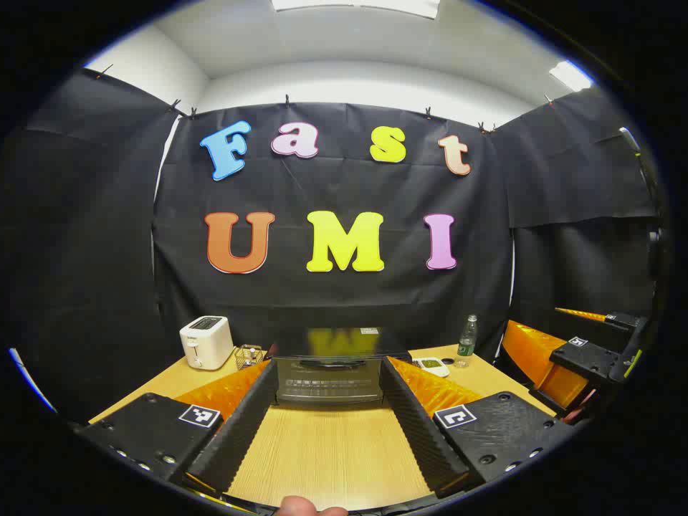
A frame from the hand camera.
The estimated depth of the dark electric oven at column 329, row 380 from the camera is 42.1 centimeters.
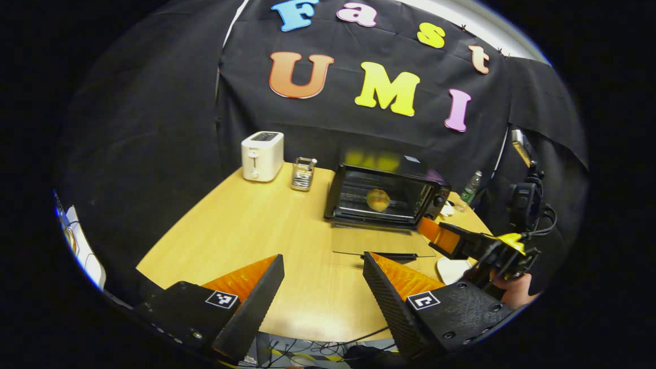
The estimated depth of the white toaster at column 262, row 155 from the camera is 55.1 centimeters.
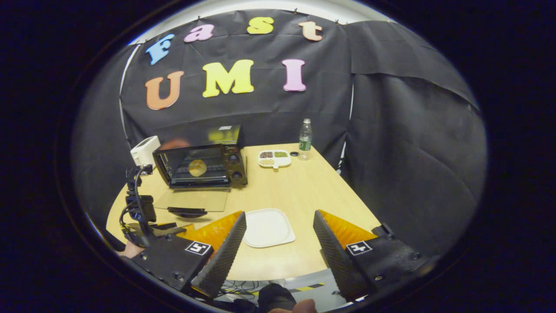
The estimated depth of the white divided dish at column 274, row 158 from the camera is 66.8 centimeters.
